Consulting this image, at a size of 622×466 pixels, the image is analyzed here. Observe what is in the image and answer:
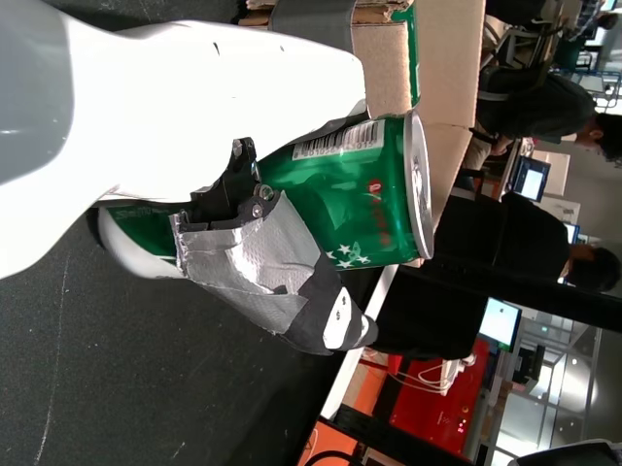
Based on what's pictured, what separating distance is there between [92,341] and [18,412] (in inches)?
1.45

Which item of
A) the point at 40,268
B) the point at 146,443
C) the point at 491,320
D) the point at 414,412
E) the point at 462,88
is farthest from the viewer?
the point at 414,412

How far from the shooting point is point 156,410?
232 millimetres

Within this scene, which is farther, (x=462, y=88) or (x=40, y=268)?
(x=462, y=88)

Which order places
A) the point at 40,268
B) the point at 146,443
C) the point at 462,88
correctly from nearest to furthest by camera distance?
the point at 40,268 < the point at 146,443 < the point at 462,88

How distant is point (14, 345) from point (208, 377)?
5.44 inches

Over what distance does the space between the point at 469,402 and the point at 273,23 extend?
361.5cm

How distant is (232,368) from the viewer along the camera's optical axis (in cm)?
29.5

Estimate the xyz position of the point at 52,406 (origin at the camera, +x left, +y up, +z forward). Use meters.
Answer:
(0.121, -0.078, 0.172)

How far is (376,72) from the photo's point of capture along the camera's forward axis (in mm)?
188

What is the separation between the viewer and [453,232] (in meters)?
1.947

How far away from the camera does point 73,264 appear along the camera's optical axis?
16.6 centimetres

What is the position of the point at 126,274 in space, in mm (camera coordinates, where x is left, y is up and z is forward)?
(97, -21, 192)

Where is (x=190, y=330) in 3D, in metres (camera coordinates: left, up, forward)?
(0.083, -0.062, 0.243)

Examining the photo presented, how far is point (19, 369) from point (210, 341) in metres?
0.119

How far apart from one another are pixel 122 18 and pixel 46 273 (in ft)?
0.364

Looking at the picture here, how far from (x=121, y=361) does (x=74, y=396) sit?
0.084 ft

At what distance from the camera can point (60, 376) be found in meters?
0.173

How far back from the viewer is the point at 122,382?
8.07 inches

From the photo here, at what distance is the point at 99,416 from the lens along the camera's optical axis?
0.196 m

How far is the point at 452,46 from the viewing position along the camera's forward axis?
0.359 meters

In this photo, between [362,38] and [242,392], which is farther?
[242,392]

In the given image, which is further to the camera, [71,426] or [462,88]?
[462,88]
